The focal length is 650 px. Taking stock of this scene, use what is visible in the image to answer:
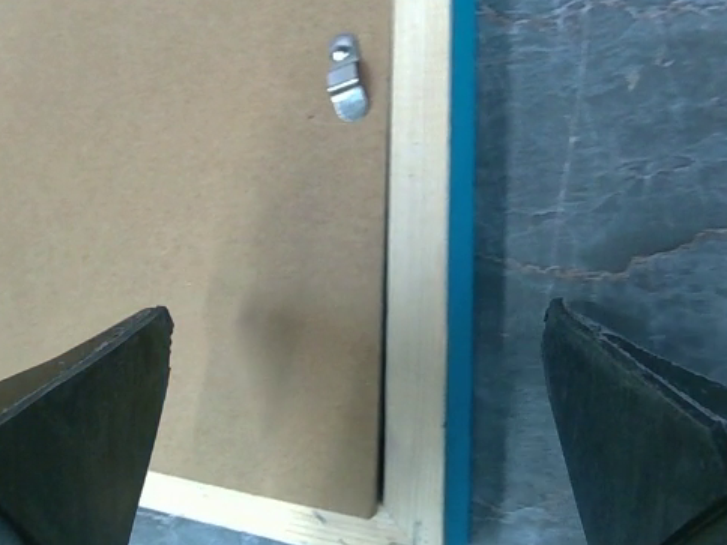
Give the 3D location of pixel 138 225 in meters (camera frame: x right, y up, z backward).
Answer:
(-0.064, 0.013, -0.185)

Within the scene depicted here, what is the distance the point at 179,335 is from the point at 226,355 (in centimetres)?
1.7

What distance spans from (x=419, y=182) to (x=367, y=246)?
0.065 feet

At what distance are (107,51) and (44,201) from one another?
0.167 ft

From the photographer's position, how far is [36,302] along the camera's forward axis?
0.20 m

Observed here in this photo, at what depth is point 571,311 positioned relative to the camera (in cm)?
13.7

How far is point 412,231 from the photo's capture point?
148 millimetres

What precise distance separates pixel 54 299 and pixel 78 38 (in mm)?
81

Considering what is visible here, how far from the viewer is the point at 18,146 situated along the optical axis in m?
0.21

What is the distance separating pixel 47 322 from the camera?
201 millimetres

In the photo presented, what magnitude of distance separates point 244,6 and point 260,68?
0.73 inches

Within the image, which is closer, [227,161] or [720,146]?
[720,146]

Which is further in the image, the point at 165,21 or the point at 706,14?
the point at 165,21

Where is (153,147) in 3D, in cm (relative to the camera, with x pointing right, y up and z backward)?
(-6.0, 3.6, -18.3)

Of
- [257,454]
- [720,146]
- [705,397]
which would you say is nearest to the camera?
[705,397]

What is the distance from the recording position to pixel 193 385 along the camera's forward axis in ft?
0.58

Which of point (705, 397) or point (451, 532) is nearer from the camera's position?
point (705, 397)

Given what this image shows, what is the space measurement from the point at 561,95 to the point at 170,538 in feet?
0.58

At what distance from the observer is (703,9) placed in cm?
13.9

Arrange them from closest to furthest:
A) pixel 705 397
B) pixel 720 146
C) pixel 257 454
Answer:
pixel 705 397 < pixel 720 146 < pixel 257 454

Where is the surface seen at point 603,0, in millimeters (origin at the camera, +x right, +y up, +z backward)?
(56, 63, -148)

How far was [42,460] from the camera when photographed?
9.0cm

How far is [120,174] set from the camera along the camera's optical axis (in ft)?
0.62
